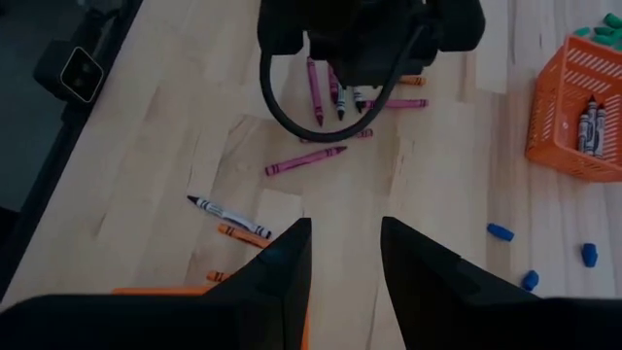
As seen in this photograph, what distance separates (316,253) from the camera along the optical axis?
0.316 metres

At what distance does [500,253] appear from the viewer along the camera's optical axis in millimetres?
334

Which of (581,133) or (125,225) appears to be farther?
(581,133)

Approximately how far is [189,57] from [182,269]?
238mm

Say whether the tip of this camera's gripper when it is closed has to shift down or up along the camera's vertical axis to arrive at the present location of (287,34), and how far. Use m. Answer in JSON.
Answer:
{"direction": "up", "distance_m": 0.136}

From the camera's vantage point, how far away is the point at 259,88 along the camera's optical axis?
364 mm

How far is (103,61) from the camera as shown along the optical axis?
1.148 feet

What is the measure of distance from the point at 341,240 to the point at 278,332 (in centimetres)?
26.7

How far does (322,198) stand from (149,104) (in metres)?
0.216

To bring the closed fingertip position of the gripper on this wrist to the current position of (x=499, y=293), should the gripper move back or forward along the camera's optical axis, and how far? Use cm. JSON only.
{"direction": "back", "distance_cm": 5.0}

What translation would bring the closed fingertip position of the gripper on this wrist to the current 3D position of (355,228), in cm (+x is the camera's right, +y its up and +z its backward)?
(3.3, -3.5, -21.8)

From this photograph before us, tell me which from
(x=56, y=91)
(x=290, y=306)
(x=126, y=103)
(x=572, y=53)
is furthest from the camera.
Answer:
(x=572, y=53)

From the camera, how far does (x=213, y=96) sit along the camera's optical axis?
1.168 feet

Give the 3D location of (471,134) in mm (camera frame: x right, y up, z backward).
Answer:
(188, 50, -374)

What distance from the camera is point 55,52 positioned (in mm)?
294

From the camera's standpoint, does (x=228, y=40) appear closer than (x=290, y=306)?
No

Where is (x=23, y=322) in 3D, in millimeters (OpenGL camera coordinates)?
(-33, -16, -35)

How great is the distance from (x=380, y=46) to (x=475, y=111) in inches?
8.82

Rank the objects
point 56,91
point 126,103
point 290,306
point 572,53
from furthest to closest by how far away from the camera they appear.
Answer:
point 572,53
point 126,103
point 56,91
point 290,306

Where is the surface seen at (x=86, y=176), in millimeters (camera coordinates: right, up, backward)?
(-229, 0, -316)

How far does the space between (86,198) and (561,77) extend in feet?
1.693

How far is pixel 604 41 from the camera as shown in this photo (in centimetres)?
43.3

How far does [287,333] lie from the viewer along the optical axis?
0.069m

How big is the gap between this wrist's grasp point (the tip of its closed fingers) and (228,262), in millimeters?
226

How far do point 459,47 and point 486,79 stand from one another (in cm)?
17.0

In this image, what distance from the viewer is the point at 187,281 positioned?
296mm

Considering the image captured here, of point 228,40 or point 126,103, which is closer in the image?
point 126,103
